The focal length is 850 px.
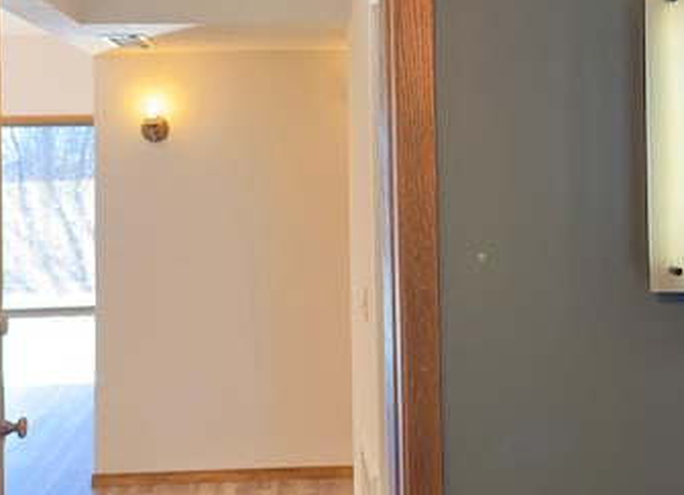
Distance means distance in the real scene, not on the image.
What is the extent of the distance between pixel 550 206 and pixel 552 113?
0.43 feet

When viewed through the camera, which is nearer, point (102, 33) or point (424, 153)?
point (424, 153)

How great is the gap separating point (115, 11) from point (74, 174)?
3.82 m

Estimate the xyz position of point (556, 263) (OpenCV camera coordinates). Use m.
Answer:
(0.30, 0.02, 1.21)

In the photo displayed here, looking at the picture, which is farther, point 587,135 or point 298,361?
point 298,361

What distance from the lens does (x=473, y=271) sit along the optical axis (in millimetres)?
1195

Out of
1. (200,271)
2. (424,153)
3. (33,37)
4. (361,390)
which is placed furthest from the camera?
(33,37)

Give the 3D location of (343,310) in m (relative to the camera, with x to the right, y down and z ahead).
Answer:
(0.00, 0.33, 4.50)

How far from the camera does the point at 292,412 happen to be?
4553 millimetres

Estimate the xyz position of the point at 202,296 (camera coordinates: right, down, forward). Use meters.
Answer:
(-0.73, 0.25, 4.46)

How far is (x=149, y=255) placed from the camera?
4429 millimetres

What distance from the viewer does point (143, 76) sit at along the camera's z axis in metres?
4.36

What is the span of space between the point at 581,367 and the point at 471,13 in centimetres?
52

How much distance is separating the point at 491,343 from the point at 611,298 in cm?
18

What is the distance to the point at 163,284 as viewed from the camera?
175 inches

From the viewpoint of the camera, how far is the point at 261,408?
4543 mm

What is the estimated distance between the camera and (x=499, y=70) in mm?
1178

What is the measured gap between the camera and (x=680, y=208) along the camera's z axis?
119 centimetres

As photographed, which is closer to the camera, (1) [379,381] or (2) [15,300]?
(1) [379,381]

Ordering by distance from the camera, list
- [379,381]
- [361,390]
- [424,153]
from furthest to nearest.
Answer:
[361,390], [379,381], [424,153]

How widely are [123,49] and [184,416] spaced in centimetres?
193

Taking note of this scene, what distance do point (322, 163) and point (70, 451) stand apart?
2.24 meters

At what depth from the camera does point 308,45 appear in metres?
4.23
